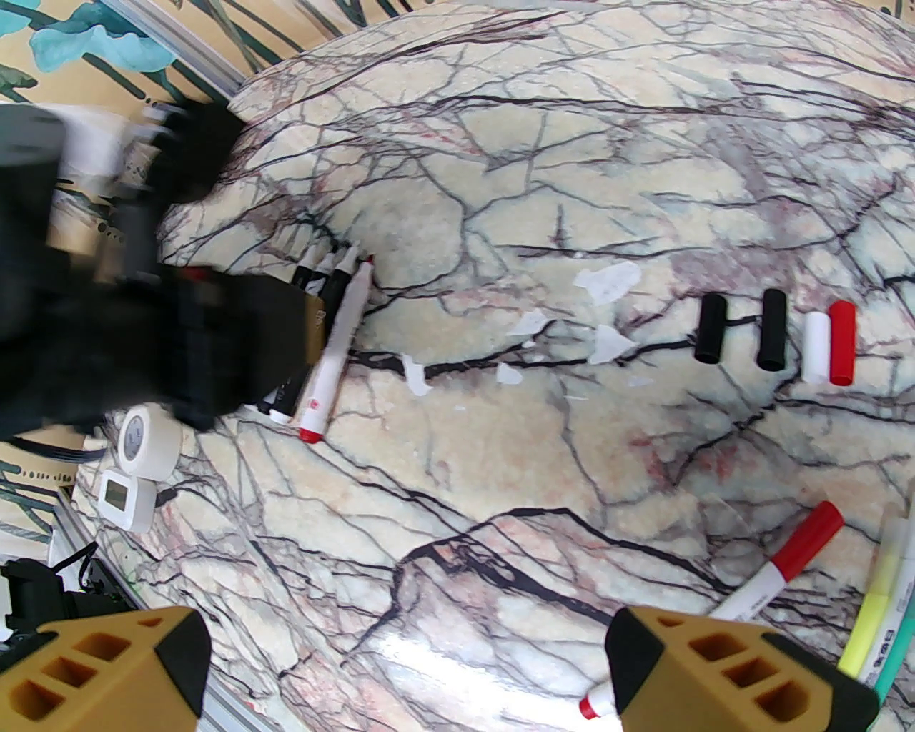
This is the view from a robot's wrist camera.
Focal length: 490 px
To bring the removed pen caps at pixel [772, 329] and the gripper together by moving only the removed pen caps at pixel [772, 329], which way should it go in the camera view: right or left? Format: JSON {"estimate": "left"}
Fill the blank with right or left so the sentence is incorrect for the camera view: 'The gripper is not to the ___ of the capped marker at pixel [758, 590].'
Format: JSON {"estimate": "left"}
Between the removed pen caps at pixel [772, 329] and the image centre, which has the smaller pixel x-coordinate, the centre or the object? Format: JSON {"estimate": "the centre"}
